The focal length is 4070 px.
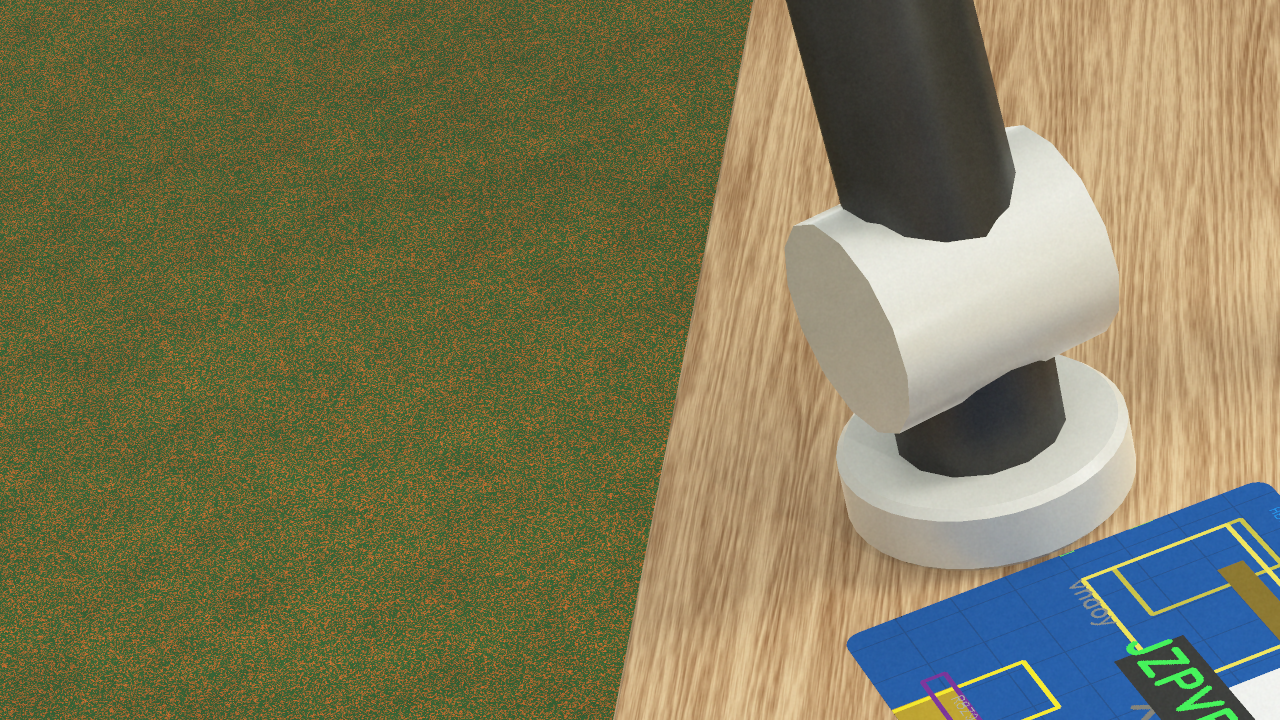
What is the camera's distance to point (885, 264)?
1.79 m

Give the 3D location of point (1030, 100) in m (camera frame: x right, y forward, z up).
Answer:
(0.212, 2.211, 0.141)

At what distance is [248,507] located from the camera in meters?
3.21

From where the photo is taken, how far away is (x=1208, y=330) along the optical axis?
6.518 feet

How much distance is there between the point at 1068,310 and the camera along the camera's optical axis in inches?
71.82

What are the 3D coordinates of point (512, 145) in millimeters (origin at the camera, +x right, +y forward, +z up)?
(-113, 3616, 191)

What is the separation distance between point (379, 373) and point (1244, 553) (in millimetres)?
1587

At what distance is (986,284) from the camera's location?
5.903 ft

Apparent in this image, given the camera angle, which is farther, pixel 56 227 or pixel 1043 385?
pixel 56 227

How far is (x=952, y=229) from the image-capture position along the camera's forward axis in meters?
1.80

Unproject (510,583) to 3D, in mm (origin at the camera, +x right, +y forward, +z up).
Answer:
(-97, 3047, -167)

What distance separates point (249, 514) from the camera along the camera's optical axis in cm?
320.0

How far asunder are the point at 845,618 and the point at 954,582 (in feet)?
0.17

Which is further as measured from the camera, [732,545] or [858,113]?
[732,545]

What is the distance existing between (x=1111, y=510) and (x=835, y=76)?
25.1 centimetres

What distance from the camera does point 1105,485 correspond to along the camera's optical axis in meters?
1.86

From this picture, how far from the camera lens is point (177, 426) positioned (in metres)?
3.33

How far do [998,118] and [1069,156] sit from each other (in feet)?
1.16

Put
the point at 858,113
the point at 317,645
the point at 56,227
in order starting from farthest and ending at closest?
the point at 56,227 → the point at 317,645 → the point at 858,113

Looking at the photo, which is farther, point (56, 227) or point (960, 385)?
point (56, 227)

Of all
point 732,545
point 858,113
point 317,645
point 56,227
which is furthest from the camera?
point 56,227

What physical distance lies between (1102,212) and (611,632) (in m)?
0.95
